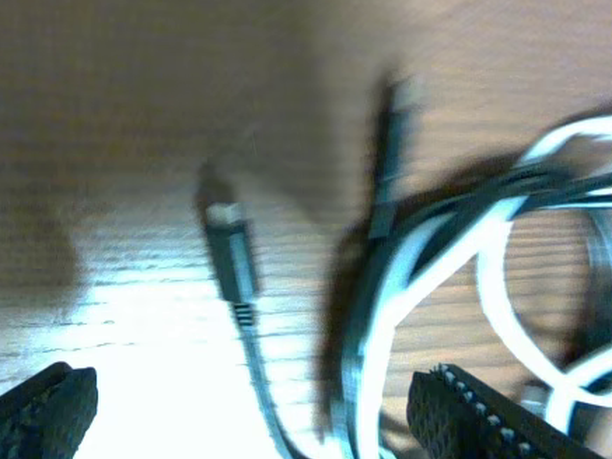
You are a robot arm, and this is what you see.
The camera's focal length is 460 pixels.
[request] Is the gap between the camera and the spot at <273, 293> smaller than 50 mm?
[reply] no
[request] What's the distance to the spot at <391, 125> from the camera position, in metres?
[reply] 0.127 m
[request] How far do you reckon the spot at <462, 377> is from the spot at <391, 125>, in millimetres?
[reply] 68 mm
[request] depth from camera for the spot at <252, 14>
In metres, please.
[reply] 0.105 m
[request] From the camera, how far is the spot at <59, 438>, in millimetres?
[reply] 83 mm
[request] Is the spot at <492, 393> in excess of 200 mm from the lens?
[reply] no
